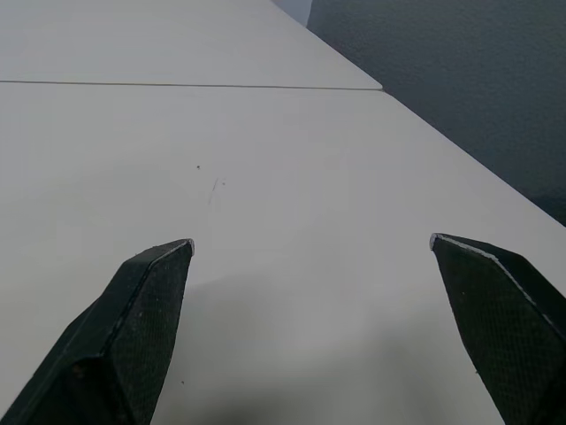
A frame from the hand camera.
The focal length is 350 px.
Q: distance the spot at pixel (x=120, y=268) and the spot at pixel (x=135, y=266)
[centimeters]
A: around 0.3 centimeters
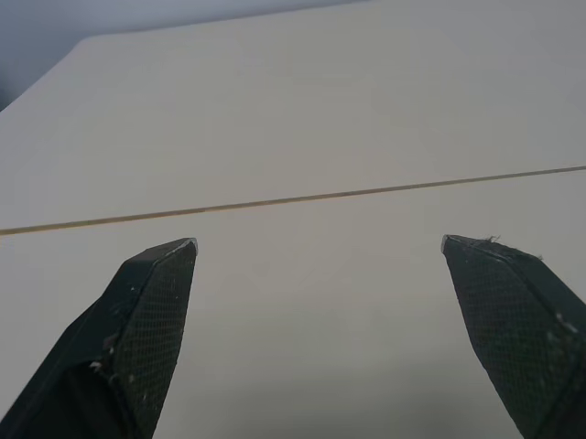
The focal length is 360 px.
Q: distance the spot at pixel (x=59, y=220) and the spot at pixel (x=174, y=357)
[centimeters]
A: around 16.9 centimeters
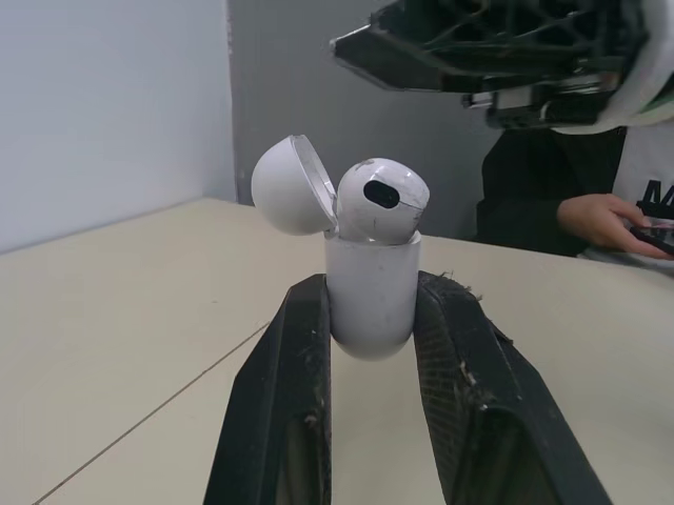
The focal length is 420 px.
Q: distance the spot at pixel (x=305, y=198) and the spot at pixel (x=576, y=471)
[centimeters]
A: around 6.0 centimeters
